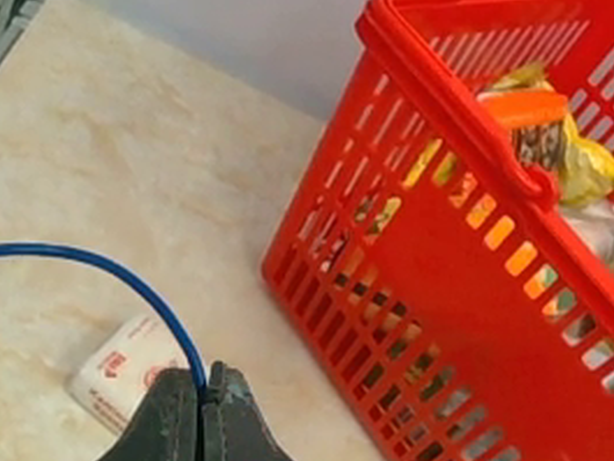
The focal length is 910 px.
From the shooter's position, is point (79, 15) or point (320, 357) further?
point (79, 15)

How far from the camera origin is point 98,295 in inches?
23.48

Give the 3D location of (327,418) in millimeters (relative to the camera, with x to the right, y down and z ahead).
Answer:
(13, 130, 626)

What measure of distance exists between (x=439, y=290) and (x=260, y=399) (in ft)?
0.493

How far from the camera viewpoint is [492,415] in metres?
0.535

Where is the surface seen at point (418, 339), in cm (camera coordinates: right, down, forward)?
(6.6, 6.7, 56.2)

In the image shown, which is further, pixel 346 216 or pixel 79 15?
pixel 79 15

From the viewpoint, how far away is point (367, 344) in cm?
60.0

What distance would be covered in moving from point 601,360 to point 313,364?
0.731 ft

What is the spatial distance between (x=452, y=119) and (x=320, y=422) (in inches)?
9.45

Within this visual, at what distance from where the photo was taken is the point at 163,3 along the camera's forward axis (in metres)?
0.811

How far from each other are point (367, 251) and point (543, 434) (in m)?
0.150

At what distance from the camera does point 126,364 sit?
53.8 cm

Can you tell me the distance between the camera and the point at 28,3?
31.17 inches

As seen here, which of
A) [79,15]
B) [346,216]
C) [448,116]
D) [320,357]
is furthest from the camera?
[79,15]

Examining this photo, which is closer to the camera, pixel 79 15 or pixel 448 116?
pixel 448 116

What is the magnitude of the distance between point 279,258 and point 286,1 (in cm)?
26.5

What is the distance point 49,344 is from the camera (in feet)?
1.817

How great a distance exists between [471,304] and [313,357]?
6.55 inches

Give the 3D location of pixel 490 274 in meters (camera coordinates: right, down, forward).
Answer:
(0.098, 0.024, 0.506)

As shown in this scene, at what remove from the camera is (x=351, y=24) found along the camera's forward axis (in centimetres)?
80.3

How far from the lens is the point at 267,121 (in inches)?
31.92

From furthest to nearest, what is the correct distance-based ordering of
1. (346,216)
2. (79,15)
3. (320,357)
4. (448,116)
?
(79,15)
(320,357)
(346,216)
(448,116)
